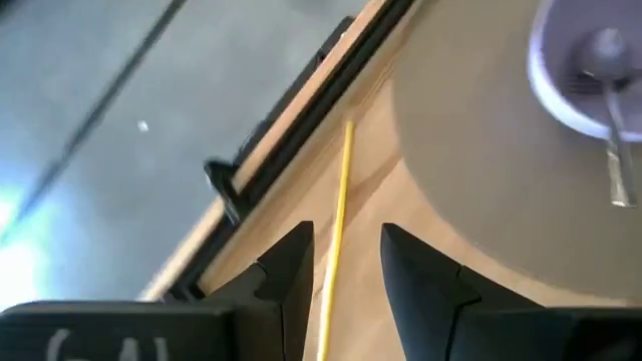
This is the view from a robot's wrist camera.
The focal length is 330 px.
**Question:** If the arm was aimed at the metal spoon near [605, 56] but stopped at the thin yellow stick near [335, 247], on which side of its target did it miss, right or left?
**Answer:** Left.

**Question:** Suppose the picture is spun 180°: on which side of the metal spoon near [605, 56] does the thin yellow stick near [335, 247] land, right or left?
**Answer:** Right.

